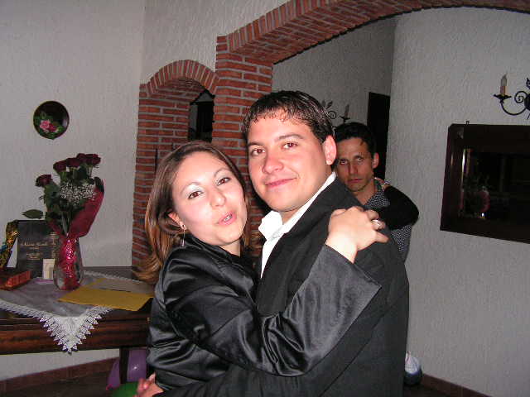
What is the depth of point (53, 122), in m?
3.457
